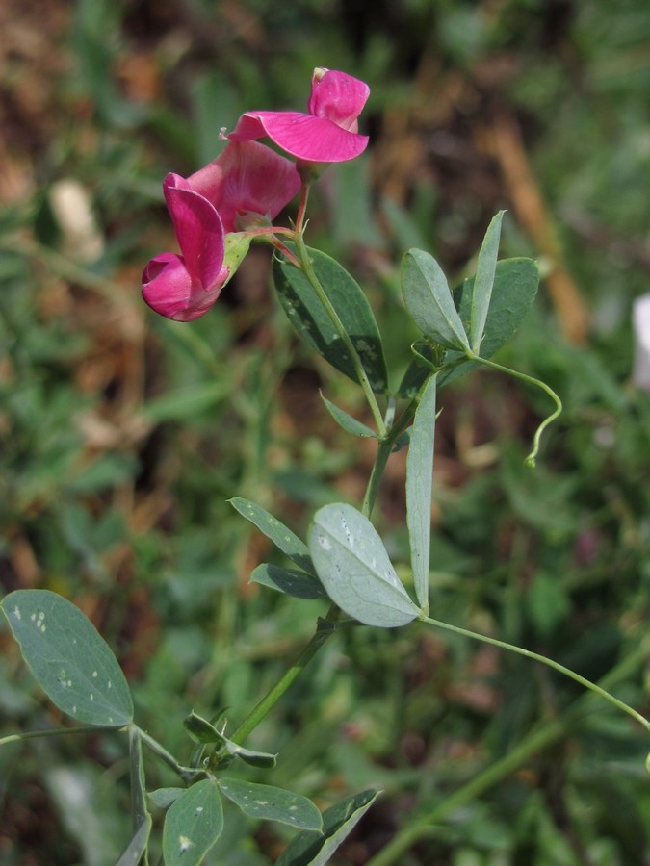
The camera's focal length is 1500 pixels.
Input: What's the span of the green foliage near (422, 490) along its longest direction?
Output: Around 0.028 metres, longest side.
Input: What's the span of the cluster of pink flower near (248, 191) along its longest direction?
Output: Around 0.037 metres, longest side.
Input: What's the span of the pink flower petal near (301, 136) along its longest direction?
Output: Around 0.016 metres, longest side.
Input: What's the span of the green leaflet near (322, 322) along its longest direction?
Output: Around 0.022 metres, longest side.
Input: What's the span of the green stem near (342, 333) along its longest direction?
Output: Around 0.027 metres, longest side.
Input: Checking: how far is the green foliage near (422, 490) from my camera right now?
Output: It's 0.182 metres away.
